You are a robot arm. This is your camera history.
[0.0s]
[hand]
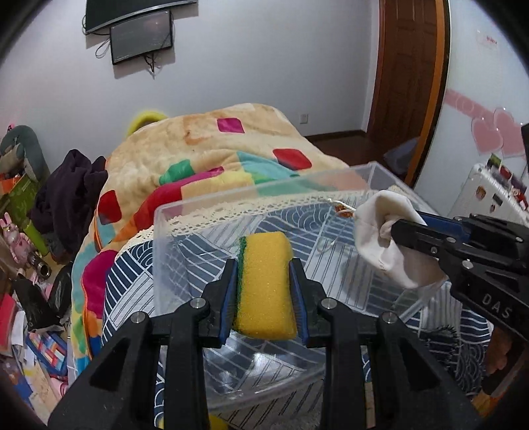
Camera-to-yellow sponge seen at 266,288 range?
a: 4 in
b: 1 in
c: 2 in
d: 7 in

a

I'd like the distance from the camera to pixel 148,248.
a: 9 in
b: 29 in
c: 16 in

a

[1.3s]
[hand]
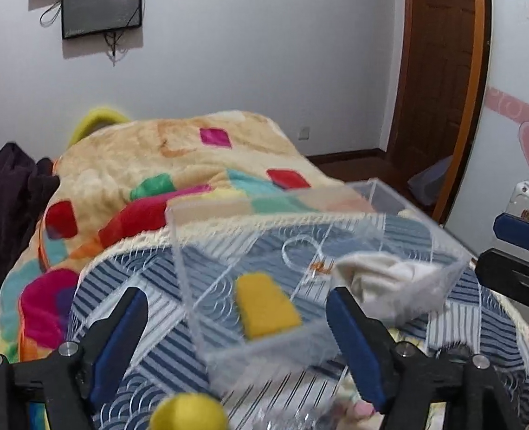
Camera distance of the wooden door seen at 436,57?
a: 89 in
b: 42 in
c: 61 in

c

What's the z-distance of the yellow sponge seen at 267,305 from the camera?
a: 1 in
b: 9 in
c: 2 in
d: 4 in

b

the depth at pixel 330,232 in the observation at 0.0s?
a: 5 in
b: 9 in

b

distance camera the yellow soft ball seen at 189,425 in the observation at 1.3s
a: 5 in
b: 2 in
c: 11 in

a

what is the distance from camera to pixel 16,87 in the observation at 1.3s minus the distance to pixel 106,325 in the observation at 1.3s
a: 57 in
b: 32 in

b

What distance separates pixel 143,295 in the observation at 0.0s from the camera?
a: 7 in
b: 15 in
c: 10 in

a

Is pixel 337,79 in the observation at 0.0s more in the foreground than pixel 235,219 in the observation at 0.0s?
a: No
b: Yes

a

